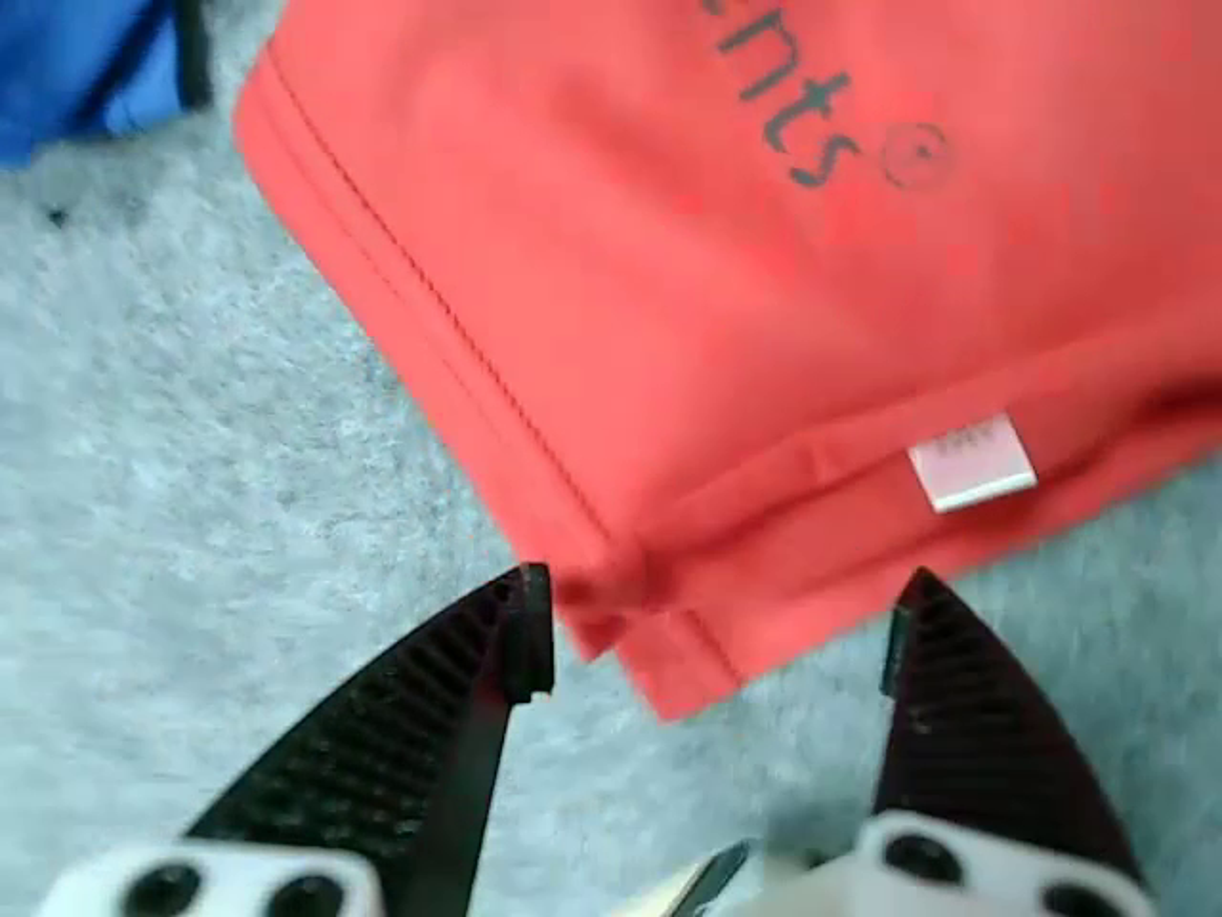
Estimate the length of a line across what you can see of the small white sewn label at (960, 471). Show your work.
Real size ≈ 1.8 cm
Edges: (920, 486), (1024, 448)
Size in the image = √((1024 - 920)² + (486 - 448)²) = 111 px
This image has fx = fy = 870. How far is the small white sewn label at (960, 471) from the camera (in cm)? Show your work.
Distance from the camera = focal length · real size / size in the image = 870 · 1.8 / 111 = 14.1 cm
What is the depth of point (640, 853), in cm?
19.1
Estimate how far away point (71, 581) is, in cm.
21.2
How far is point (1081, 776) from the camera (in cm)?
8.5
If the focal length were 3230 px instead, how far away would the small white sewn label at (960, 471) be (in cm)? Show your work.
Distance from the camera = focal length · real size / size in the image = 3230 · 1.8 / 111 = 52.4 cm
